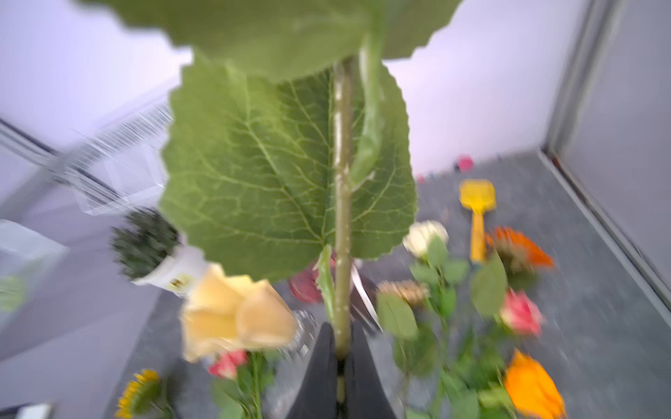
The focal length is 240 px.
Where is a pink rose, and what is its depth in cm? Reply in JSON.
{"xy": [520, 315], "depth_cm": 35.0}
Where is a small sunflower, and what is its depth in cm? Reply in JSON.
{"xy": [143, 390], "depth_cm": 51.2}
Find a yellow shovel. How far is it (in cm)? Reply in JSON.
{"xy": [478, 195], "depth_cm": 51.7}
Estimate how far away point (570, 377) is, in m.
0.330
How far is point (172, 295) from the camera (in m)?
0.723
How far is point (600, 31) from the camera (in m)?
0.366
